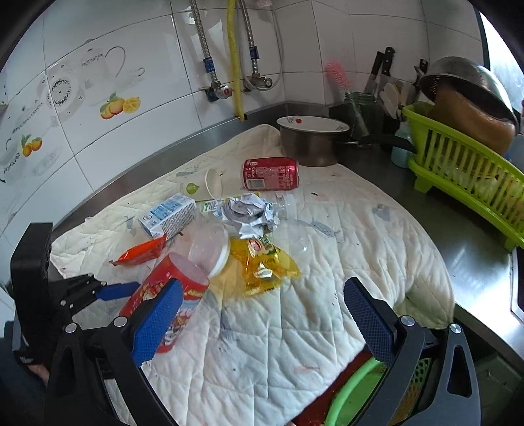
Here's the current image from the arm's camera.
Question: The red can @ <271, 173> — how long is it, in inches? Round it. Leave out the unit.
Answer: 4

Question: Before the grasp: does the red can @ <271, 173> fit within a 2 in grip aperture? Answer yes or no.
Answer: No.

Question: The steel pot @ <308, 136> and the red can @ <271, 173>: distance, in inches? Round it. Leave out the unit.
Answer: 5

